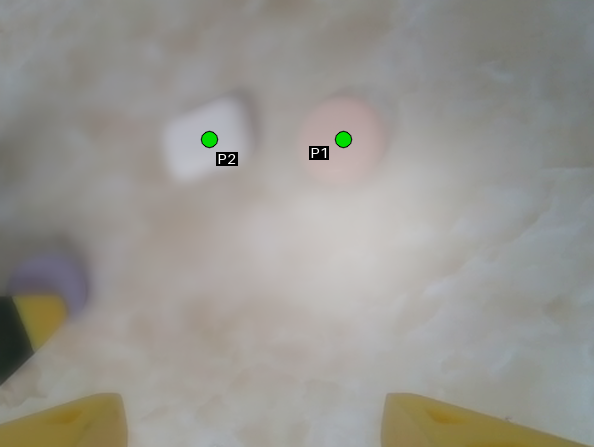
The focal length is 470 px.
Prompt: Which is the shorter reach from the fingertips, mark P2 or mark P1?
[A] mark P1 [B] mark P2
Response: [A]

